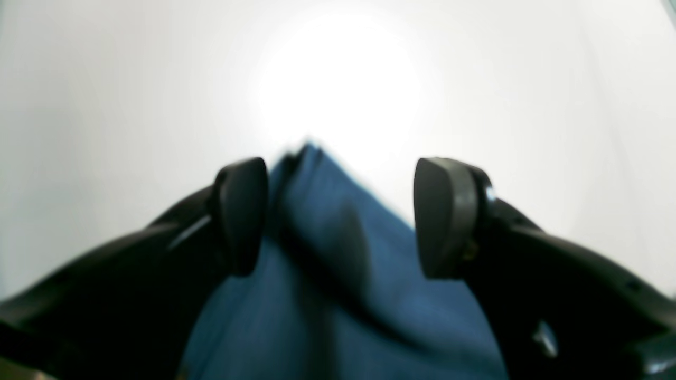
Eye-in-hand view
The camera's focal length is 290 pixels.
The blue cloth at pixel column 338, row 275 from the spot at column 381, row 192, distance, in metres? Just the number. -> 0.062
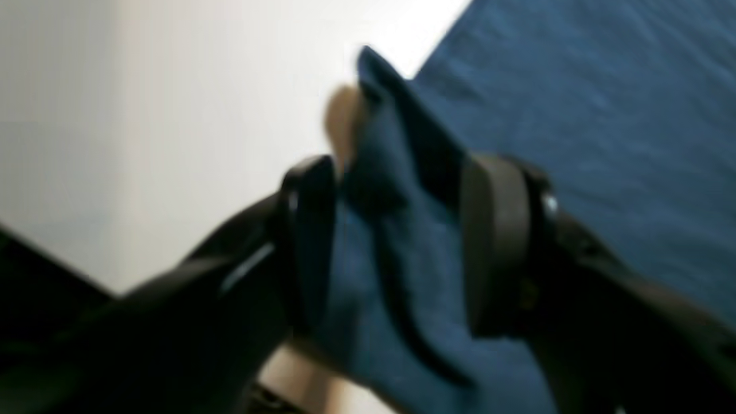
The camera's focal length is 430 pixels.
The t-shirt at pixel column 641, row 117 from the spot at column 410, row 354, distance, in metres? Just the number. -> 0.167
